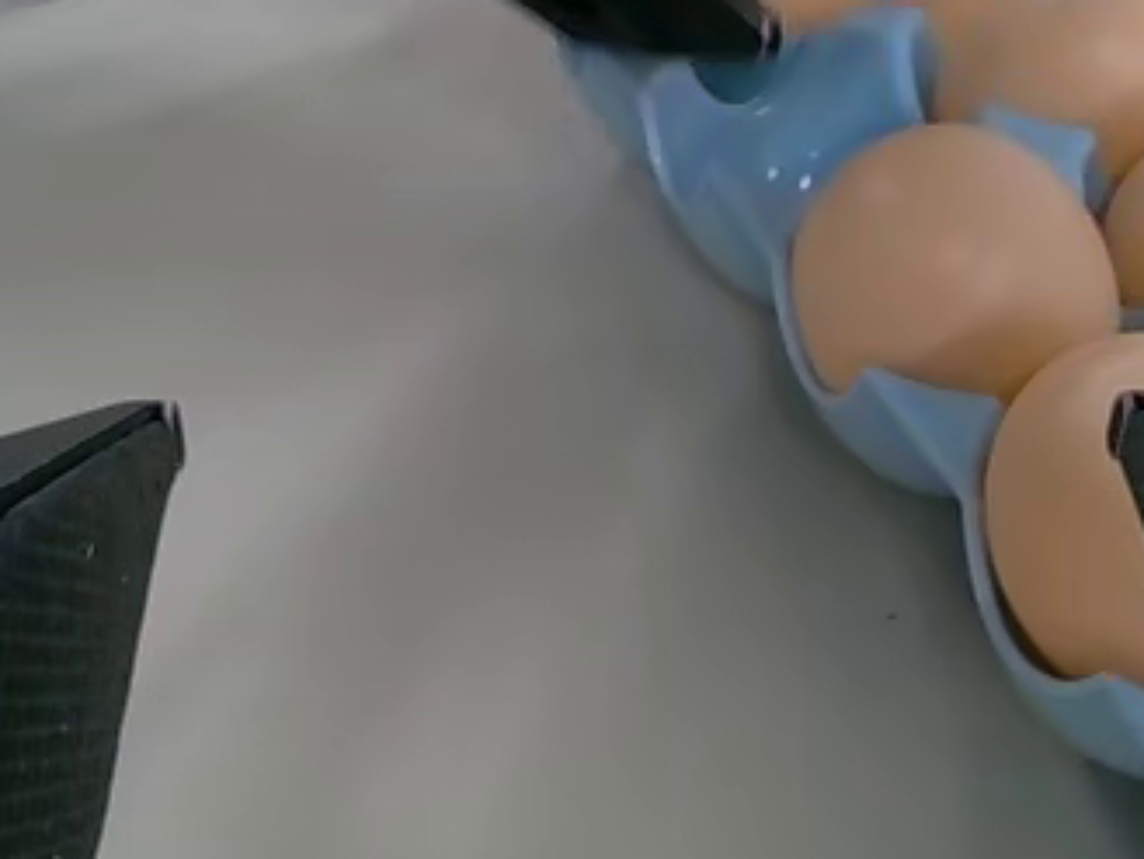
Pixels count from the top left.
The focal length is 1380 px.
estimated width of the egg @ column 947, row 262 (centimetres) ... 4.0
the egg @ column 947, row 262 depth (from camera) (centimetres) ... 17.2
